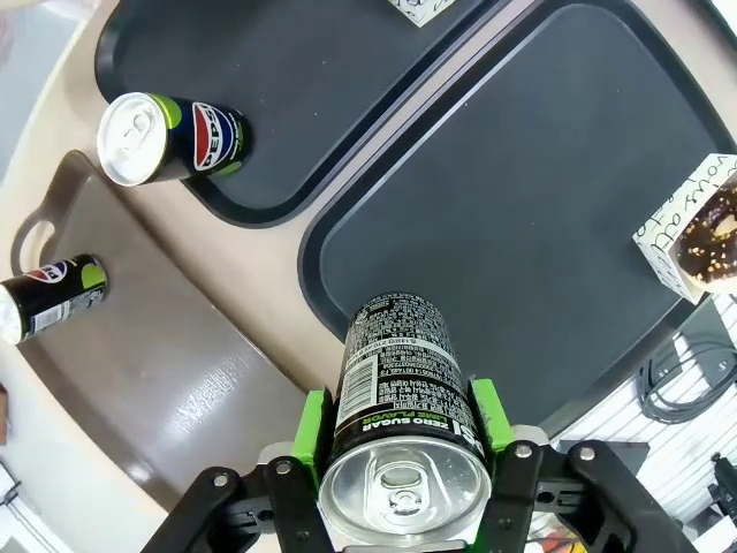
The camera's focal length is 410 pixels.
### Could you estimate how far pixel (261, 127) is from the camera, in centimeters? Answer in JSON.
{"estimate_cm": 28.7}

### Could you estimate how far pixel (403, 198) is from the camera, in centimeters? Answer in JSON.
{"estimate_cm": 29.2}

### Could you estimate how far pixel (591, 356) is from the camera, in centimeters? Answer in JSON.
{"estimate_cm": 31.2}

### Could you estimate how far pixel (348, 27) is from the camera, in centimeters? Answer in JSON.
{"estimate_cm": 25.6}

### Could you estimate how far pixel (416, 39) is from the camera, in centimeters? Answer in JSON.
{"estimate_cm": 25.4}

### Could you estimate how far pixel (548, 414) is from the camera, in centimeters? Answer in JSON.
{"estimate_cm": 33.4}

